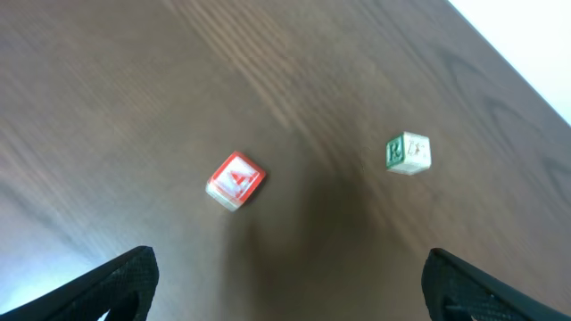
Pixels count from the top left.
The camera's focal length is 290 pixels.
Q1. From the camera's view, is it untrue that the cube near x=409, y=160 is not to the left of the block near x=235, y=181?
A1. no

Q2. After a horizontal mirror of the image, is the cube near x=409, y=160 found to the left or right of the block near x=235, y=181?
A2. left

